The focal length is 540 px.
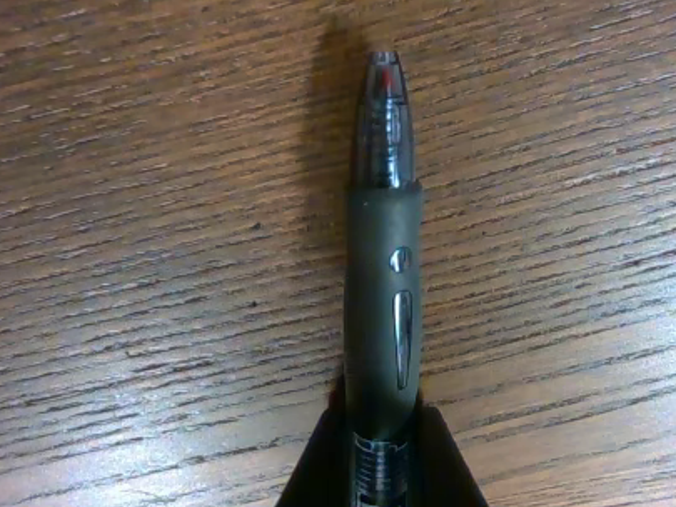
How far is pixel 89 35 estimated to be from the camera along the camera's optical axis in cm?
7.5

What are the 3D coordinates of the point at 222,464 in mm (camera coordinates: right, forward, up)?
(-21, 103, -39)

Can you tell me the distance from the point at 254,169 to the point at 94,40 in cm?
2.7

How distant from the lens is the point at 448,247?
84 mm

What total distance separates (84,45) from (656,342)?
0.328 ft

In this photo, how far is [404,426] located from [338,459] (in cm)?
1.6

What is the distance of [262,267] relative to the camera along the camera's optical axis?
87 millimetres

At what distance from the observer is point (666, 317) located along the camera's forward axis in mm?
87

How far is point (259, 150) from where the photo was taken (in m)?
0.080

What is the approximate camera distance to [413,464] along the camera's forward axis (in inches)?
3.33

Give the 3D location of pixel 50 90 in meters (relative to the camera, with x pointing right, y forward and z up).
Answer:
(-0.039, 0.078, 0.022)

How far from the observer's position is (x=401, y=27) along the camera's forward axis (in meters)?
0.072

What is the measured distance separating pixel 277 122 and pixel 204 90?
0.011 metres

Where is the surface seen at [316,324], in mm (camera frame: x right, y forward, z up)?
(-3, 90, -12)

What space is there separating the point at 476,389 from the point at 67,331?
2.73 inches

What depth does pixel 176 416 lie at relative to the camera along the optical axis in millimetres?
99

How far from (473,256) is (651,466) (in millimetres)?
59

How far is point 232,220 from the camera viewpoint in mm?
84
